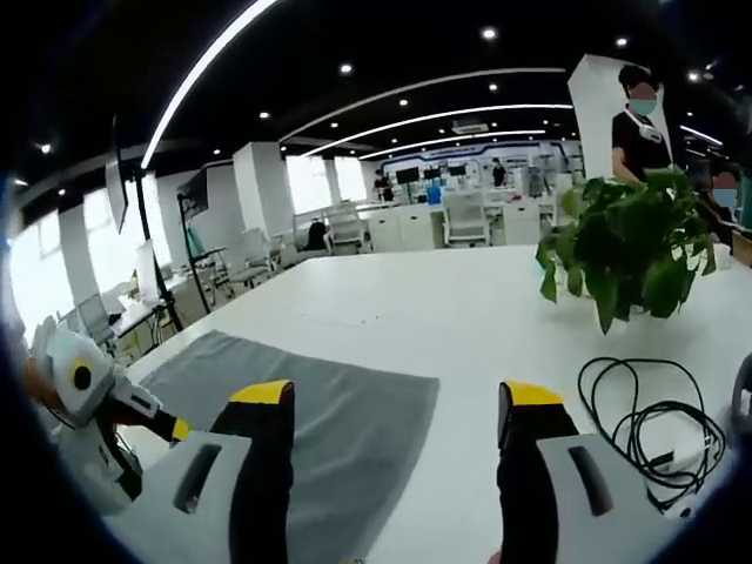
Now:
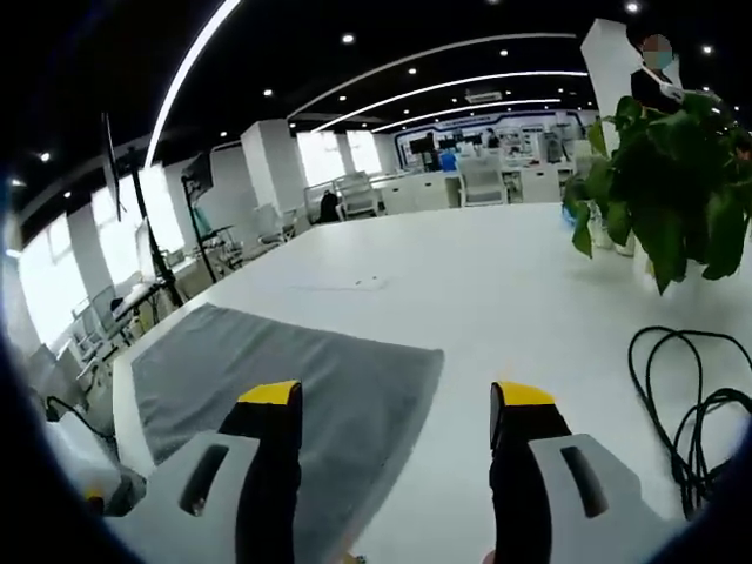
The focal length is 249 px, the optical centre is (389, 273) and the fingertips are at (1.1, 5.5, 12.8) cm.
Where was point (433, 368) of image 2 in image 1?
[431, 393]
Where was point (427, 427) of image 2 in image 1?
[427, 444]
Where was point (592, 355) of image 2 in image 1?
[550, 379]
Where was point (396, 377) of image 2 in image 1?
[399, 402]
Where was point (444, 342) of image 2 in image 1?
[438, 371]
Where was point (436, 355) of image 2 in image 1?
[433, 382]
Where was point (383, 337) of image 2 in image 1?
[389, 369]
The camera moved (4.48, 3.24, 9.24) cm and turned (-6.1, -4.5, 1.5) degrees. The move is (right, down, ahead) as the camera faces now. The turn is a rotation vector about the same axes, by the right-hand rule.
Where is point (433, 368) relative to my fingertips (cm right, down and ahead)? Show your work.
Match in image 1: (431, 393)
Lens distortion: too large to triangulate
Depth by eye ≈ 25.4 cm
Right of the camera ≈ 4.8 cm
Down from the camera ≈ 10.3 cm
Offset = (right, down, depth) - fingertips = (4.8, 10.3, 25.4) - (1.1, 5.5, 12.8) = (3.7, 4.8, 12.6) cm
Would closing now pinch that exact spot? no
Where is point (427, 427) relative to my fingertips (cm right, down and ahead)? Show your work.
Match in image 1: (427, 444)
Lens distortion: too large to triangulate
Depth by eye ≈ 18.9 cm
Right of the camera ≈ 3.3 cm
Down from the camera ≈ 13.7 cm
Offset = (right, down, depth) - fingertips = (3.3, 13.7, 18.9) - (1.1, 5.5, 12.8) = (2.2, 8.2, 6.1) cm
Would closing now pinch that exact spot? no
